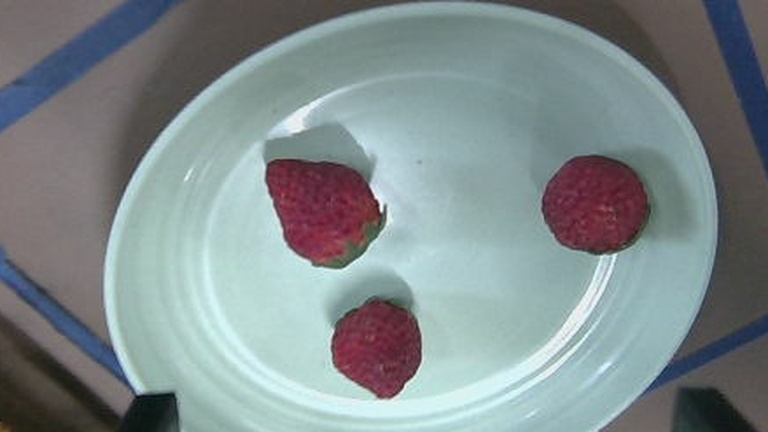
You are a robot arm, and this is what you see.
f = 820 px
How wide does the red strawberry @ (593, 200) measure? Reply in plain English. I'd estimate 0.032 m.
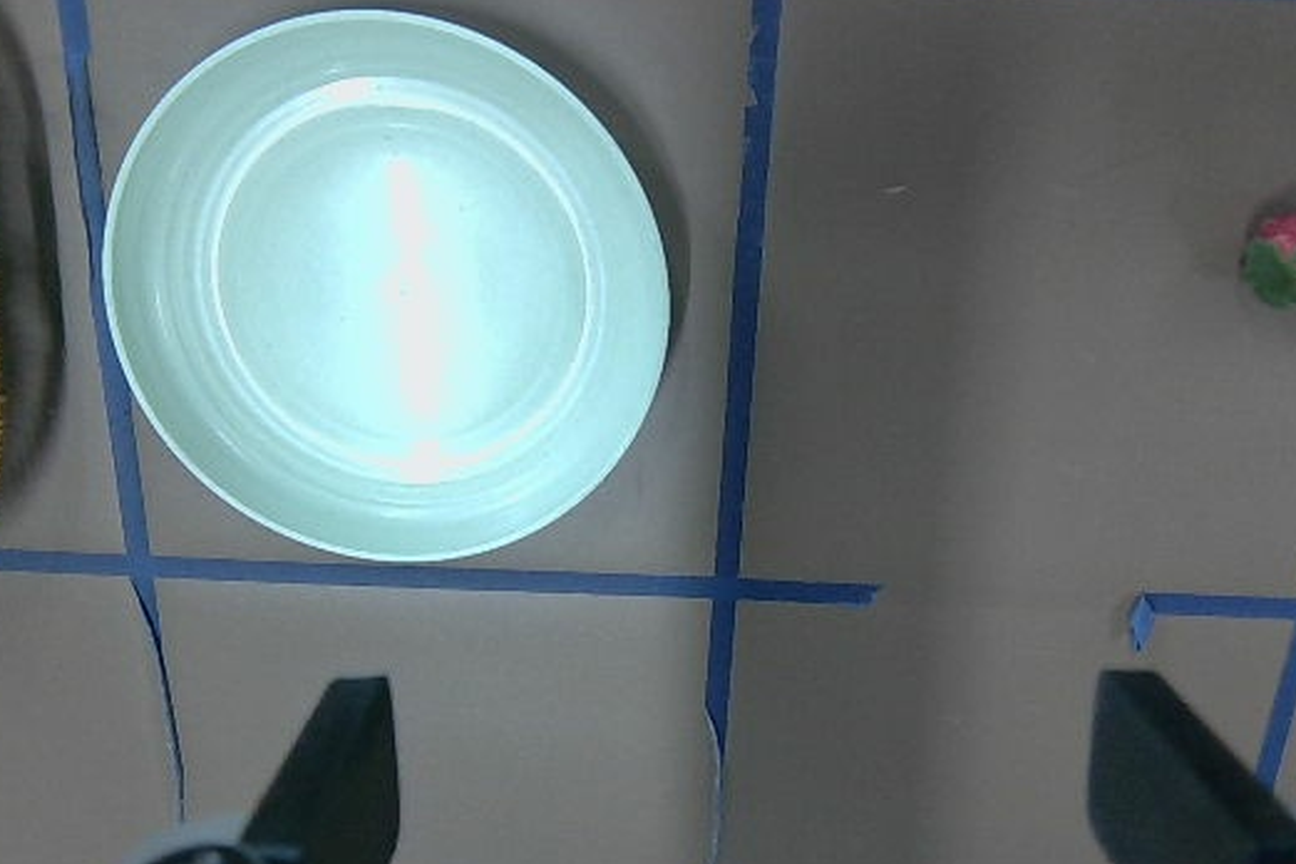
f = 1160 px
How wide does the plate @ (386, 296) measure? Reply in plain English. I'd estimate 0.197 m.
